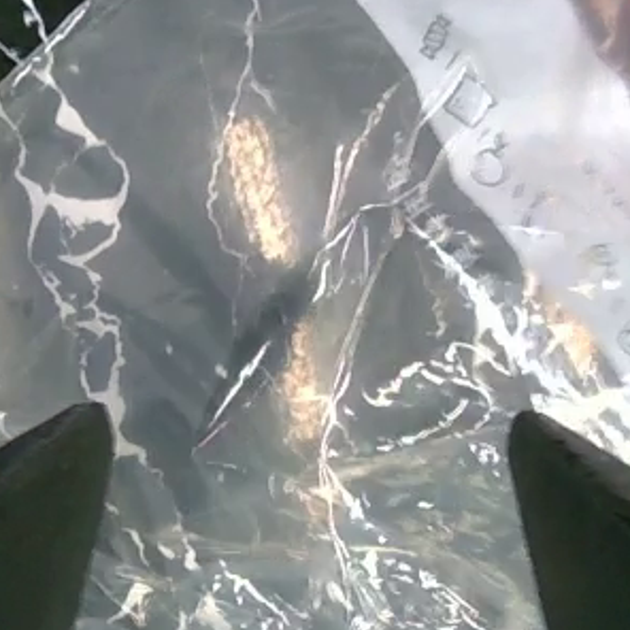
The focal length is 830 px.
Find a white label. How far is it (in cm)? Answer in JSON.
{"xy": [533, 115], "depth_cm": 22.9}
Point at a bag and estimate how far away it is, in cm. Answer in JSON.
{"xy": [394, 160], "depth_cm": 22.3}
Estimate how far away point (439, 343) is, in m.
0.237
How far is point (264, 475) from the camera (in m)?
0.231
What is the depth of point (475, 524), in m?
0.252
